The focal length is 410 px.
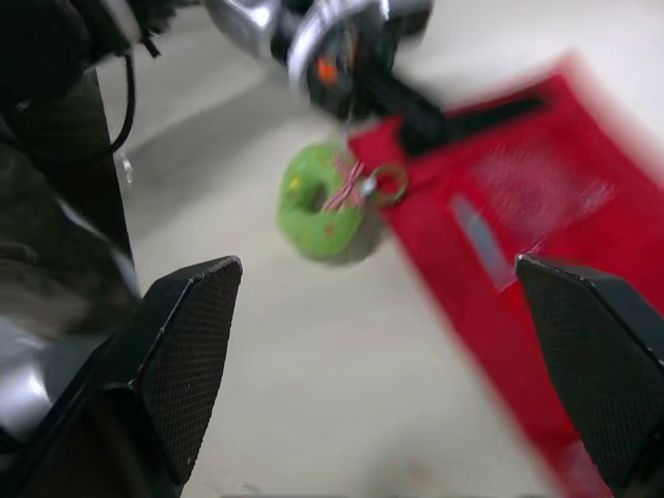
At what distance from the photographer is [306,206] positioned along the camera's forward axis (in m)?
0.260

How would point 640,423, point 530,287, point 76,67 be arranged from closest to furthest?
point 640,423 < point 530,287 < point 76,67

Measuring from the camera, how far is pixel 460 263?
0.765 feet

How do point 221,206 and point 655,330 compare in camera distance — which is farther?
point 221,206

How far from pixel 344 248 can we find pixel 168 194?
141 millimetres

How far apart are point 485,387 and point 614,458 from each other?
139mm

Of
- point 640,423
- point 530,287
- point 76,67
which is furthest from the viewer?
point 76,67

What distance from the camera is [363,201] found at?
25.1cm

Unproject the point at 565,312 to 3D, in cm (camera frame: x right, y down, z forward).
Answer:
(4.6, 1.3, 7.9)

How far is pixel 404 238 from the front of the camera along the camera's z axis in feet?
0.810

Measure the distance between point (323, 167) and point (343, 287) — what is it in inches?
3.07

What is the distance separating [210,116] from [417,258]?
21.5cm

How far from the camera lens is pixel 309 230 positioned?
251 mm

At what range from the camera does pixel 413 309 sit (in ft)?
0.746

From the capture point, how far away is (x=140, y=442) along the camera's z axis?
59mm

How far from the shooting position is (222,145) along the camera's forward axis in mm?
314

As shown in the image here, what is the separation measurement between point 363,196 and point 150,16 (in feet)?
0.600

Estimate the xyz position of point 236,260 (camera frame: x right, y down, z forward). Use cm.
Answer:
(-2.4, 0.3, 10.0)

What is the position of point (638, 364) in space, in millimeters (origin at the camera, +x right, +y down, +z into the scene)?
(47, 18, 61)

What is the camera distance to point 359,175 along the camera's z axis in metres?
0.253

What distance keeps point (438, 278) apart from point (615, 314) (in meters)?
0.166

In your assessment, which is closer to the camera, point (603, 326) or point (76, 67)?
point (603, 326)

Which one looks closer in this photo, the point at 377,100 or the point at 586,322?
the point at 586,322
